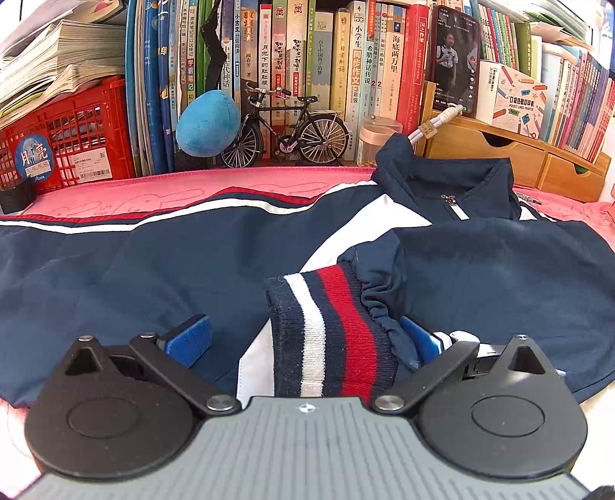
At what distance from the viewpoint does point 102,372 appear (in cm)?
6.0

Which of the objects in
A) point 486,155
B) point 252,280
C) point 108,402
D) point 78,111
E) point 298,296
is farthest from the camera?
point 486,155

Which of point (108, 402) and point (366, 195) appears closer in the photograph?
point (108, 402)

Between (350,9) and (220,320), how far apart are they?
1.204 ft

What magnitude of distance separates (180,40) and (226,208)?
21.3 cm

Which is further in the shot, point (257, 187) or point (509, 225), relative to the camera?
point (257, 187)

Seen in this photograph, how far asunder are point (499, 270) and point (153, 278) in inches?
9.41

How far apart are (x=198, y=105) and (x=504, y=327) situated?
12.98 inches

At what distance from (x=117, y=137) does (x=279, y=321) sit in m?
0.31

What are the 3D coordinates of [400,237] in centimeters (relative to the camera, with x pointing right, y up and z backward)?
(6.0, 0.8, -17.9)

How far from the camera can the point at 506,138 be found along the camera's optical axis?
0.33 meters

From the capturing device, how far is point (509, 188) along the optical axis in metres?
0.26

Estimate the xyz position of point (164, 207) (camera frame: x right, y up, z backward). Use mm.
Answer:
(-140, 42, -258)

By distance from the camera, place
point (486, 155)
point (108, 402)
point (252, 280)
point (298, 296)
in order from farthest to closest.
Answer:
point (486, 155) → point (252, 280) → point (298, 296) → point (108, 402)

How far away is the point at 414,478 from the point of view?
0.120ft

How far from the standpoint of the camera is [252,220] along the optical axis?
0.21 meters

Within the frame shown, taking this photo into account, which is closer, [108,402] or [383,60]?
[108,402]

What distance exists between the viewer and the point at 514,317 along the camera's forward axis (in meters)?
0.15

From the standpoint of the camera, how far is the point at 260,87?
30.5 cm

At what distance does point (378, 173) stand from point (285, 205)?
9.3cm

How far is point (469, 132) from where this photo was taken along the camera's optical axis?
317 mm

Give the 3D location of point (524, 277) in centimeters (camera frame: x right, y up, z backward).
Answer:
(16.3, -2.1, -16.9)

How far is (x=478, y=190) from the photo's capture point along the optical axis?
0.28 m
